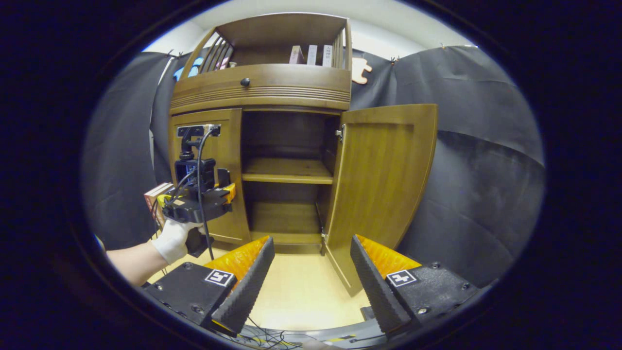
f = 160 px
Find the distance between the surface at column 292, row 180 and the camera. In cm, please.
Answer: About 45.0 cm from the camera.
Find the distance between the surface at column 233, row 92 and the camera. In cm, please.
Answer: About 32.5 cm from the camera.
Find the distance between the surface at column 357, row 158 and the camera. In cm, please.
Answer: About 33.5 cm from the camera.
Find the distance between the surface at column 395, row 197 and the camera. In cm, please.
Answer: About 21.7 cm from the camera.
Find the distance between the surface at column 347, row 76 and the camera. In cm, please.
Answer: About 35.3 cm from the camera.
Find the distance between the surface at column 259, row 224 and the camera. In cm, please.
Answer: About 63.7 cm from the camera.
